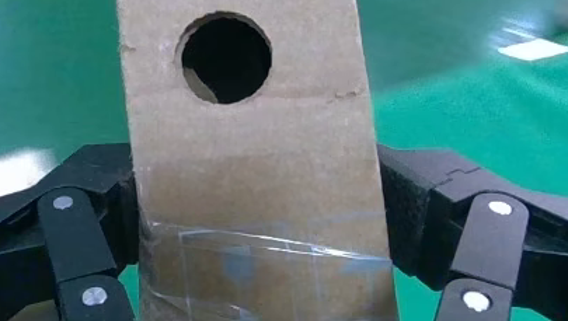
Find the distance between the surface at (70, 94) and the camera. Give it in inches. 26.5 in
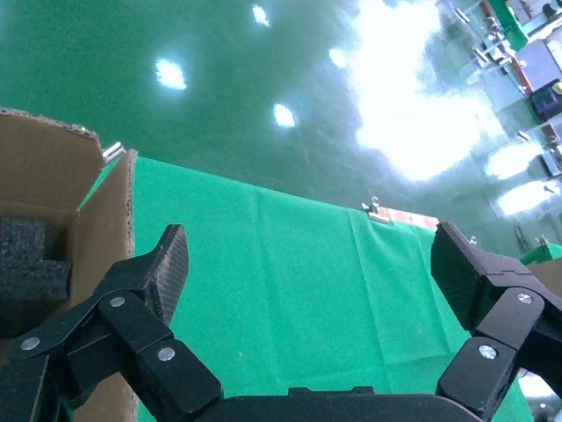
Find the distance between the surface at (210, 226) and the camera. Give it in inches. 23.2 in
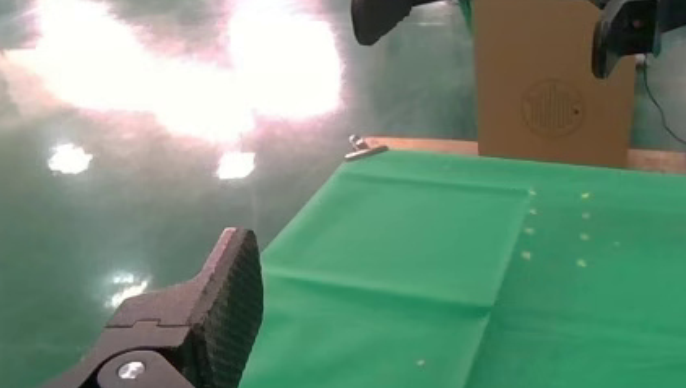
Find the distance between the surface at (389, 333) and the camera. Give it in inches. 32.5 in
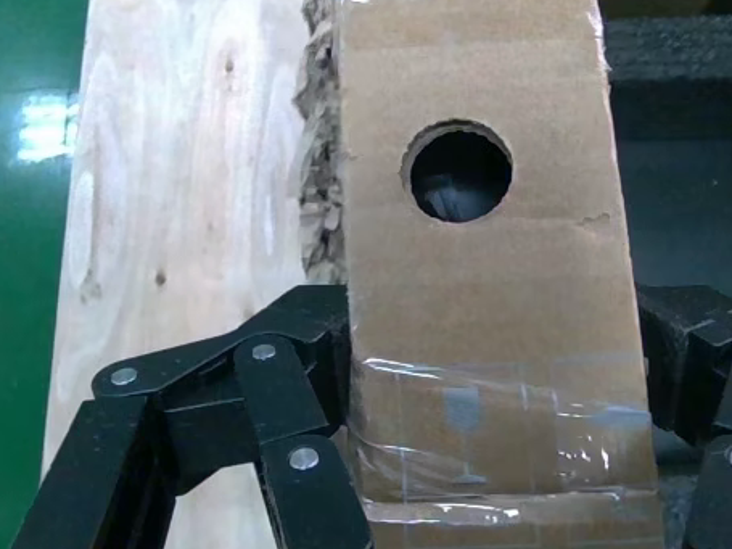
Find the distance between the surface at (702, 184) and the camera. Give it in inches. 16.5 in
